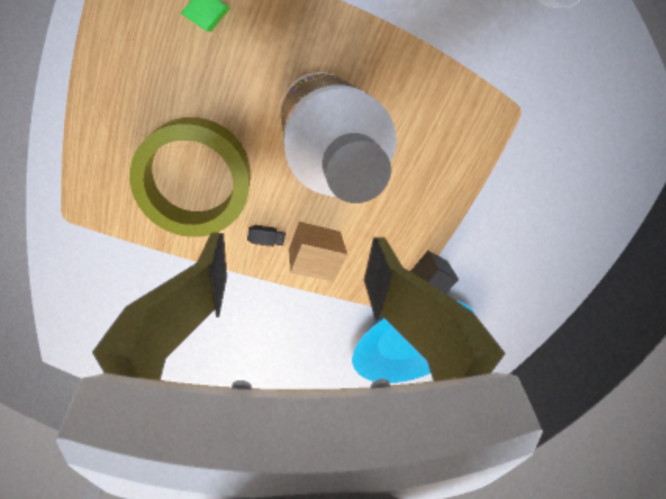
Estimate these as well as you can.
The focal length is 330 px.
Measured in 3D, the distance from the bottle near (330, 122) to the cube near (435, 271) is 8.8 in.
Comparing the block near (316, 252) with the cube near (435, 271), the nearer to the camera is the block.
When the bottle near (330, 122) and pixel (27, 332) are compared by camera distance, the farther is pixel (27, 332).
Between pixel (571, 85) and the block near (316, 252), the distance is 12.8 in.
